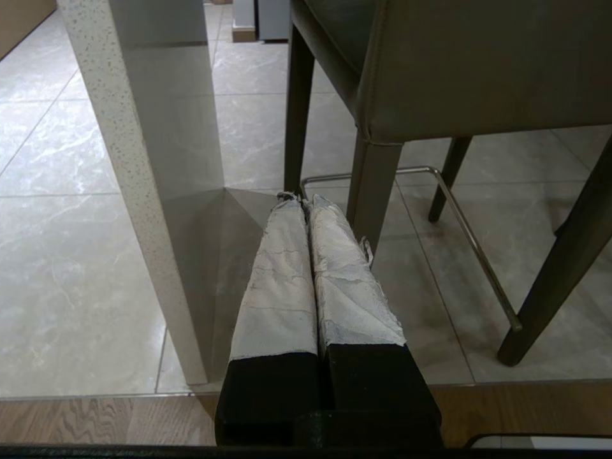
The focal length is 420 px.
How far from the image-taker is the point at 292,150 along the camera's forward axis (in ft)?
2.961

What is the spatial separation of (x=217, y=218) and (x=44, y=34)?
5.956ft

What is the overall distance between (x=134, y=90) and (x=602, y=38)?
425 millimetres

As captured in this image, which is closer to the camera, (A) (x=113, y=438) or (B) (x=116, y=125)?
(B) (x=116, y=125)

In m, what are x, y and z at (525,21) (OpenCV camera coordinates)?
(0.185, -0.176, 0.370)

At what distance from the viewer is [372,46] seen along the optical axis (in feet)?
1.231

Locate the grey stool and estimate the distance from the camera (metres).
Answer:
(496, 64), 0.393 metres

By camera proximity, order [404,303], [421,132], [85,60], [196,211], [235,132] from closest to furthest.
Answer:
[85,60], [421,132], [196,211], [404,303], [235,132]

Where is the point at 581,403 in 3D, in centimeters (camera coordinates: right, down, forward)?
(50.7, 32.3, 80.7)

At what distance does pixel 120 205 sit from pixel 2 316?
40.7 cm

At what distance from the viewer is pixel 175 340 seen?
653 mm

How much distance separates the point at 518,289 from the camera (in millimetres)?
997

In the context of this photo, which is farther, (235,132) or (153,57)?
(235,132)

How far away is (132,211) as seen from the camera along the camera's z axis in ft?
1.514

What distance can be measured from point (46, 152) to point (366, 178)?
1260mm

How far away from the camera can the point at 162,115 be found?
468 mm

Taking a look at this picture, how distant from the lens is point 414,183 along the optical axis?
1263mm

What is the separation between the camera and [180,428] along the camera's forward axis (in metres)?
0.716
